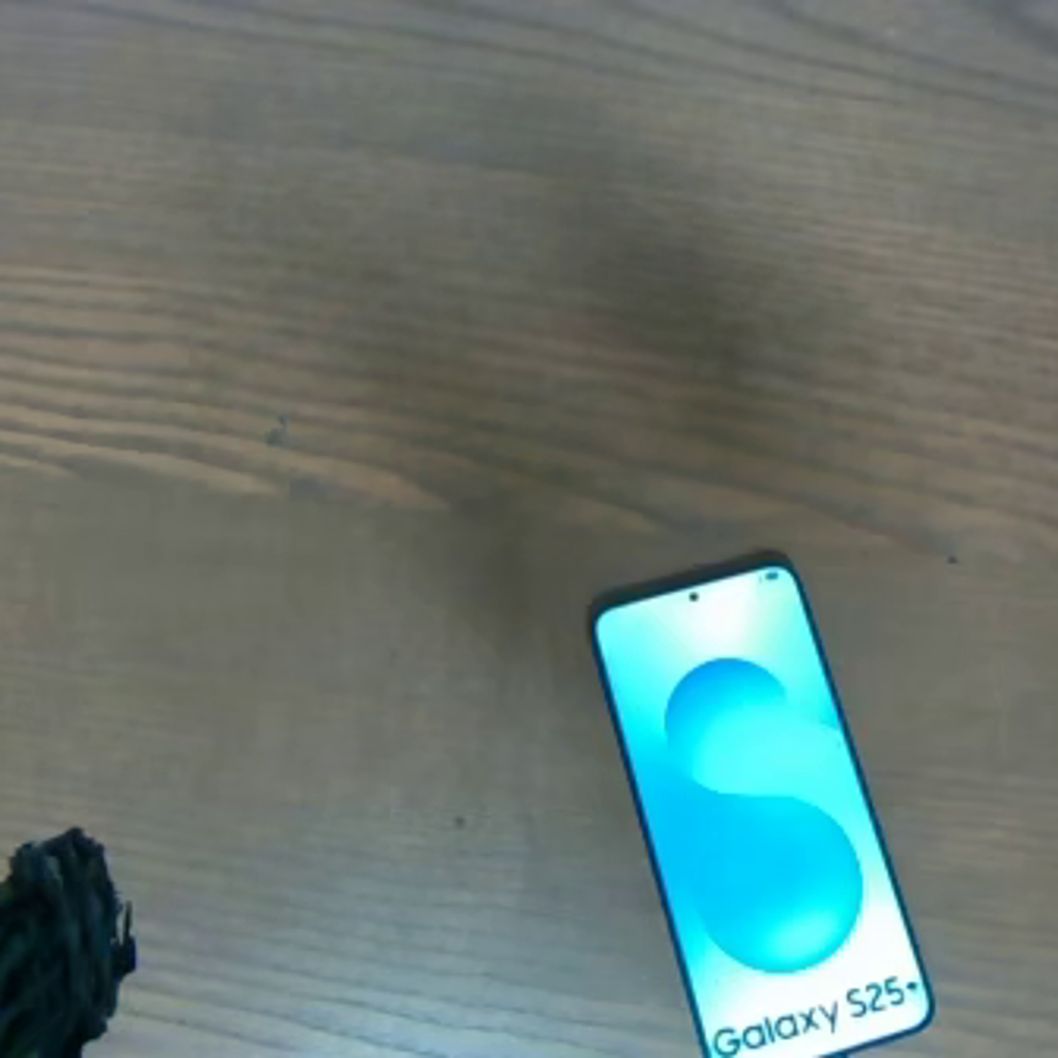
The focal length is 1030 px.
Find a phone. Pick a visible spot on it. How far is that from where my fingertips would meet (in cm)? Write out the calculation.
Where the fingertips would meet: at (590, 930), depth ≈ 9.5 cm
Phone: at (798, 955), depth ≈ 32.3 cm
Forward = object depth - fingertip depth = 32.3 - 9.5 = 22.8 cm
Right of the fingertips ≈ 6.3 cm
Down from the fingertips ≈ 8.9 cm
Distance = √(forward² + right² + down²) = √(22.8² + 6.3² + 8.9²) = 25.3 cm
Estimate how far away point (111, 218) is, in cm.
38.8
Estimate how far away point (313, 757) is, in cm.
34.0
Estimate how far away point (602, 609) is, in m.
0.357
